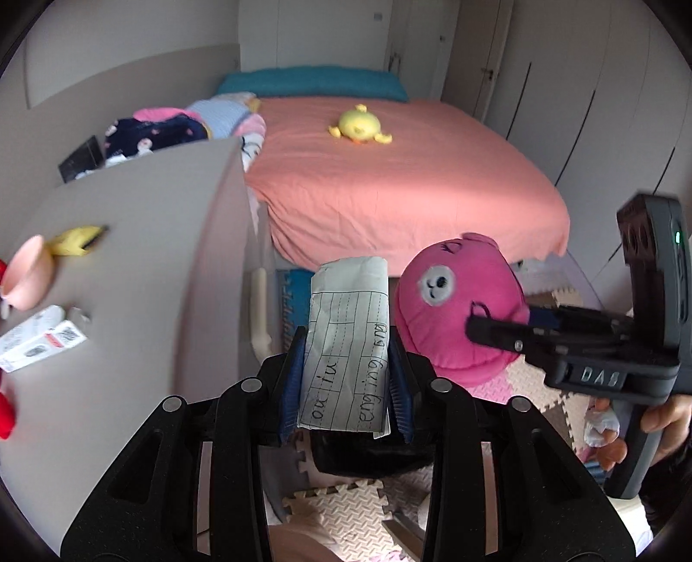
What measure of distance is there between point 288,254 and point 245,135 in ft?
1.543

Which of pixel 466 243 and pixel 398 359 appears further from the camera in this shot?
pixel 466 243

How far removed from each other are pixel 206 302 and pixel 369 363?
0.575ft

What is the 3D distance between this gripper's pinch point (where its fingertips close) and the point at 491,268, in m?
0.107

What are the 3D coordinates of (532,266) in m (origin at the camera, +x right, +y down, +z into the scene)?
(1.064, -0.056, 1.275)

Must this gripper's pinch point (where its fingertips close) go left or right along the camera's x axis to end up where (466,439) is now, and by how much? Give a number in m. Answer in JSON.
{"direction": "right", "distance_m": 0.030}

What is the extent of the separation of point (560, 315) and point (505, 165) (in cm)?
123.9

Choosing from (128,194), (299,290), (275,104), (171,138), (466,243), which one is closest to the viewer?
(466,243)

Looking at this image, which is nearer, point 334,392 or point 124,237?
point 334,392

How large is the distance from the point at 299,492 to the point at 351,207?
0.884 m

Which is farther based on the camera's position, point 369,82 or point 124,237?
point 369,82

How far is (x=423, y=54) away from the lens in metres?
2.643

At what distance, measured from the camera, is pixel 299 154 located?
0.866 metres

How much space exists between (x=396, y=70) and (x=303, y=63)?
1.560m

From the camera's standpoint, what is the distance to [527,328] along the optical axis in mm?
116

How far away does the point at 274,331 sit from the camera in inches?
27.40

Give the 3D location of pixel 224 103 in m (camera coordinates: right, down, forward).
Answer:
(-0.515, -0.723, 0.854)

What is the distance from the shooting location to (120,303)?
15.1cm

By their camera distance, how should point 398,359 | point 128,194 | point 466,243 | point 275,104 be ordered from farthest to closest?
1. point 275,104
2. point 128,194
3. point 466,243
4. point 398,359

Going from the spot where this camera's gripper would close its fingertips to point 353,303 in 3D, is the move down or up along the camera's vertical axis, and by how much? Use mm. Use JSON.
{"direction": "up", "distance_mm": 24}

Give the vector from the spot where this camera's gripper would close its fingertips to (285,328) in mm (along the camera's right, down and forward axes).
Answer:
(-227, 155, 811)

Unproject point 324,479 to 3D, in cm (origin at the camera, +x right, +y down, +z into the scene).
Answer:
(-6.9, 59.7, 61.6)

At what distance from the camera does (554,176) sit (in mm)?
1488

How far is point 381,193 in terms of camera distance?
809 mm

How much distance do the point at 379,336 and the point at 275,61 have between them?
2925mm

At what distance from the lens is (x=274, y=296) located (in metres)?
0.796

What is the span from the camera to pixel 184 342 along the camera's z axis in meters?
0.155
